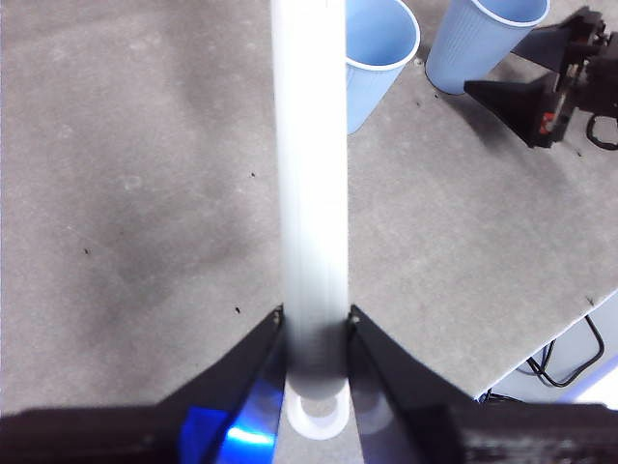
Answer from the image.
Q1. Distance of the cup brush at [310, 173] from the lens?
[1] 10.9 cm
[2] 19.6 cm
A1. 1

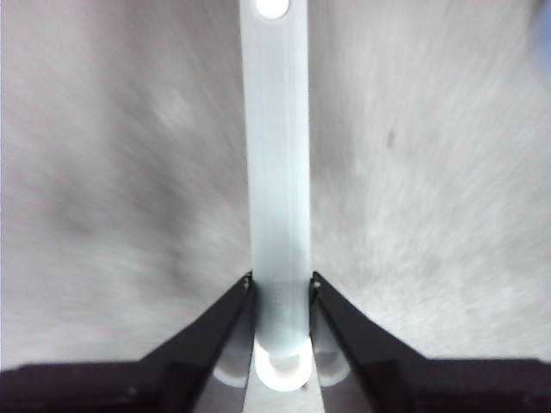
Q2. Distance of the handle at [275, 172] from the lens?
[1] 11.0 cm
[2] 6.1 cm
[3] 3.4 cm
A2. 1

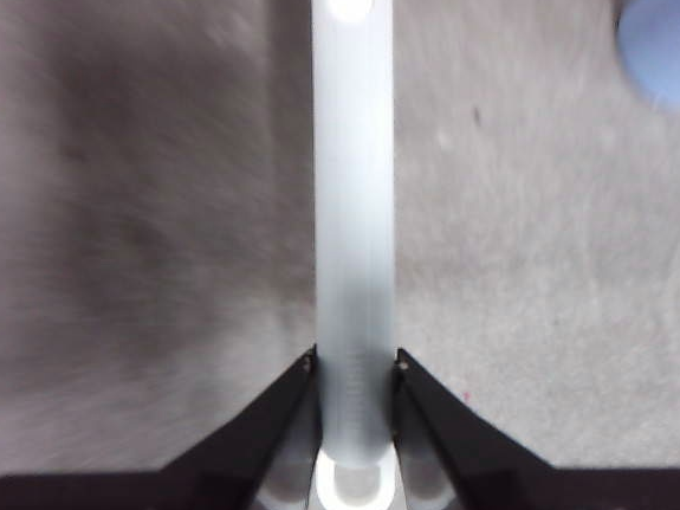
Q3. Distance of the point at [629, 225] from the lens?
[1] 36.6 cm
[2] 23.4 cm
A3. 2

